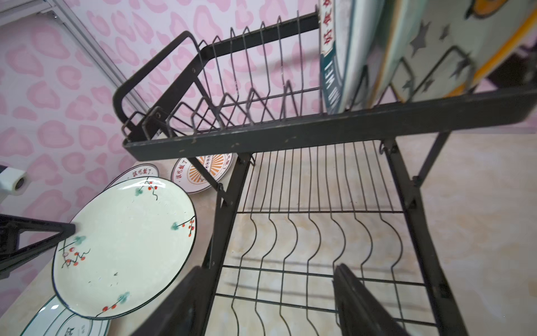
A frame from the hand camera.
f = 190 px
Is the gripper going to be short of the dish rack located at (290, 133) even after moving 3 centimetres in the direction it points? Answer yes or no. Yes.
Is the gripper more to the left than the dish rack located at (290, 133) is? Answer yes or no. Yes.
